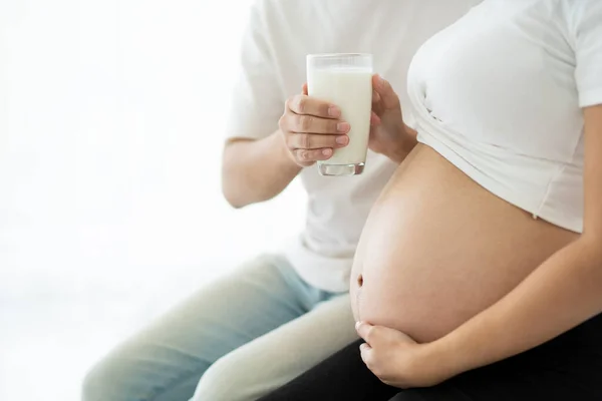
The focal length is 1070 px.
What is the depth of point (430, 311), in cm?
121.4
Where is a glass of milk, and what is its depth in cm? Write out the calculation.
Position in the image: (351, 102)
Edge pixels: (339, 53), (352, 174)
Size in the image = √((352 − 339)² + (174 − 53)²) = 122 px
Actual size ≈ 14.3 cm
Depth = focal length × actual size / size in the image = 1070 × 14.3 / 122 = 125.4 cm
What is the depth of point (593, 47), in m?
1.109
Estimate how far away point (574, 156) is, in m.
1.180
